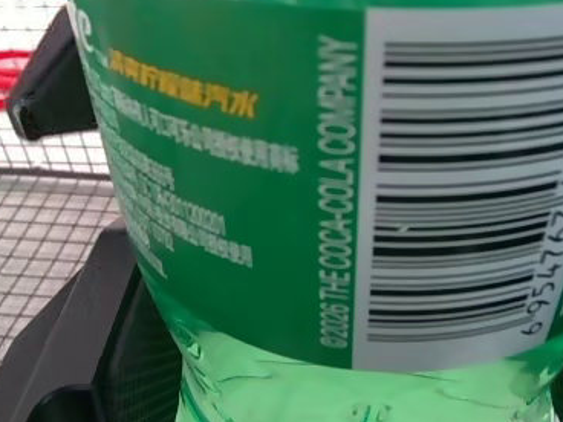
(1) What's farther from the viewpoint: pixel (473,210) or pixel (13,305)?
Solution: Pixel (13,305)
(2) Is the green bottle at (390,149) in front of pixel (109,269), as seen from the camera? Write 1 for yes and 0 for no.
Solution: 1
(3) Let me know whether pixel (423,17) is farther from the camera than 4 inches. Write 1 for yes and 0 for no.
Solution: 0
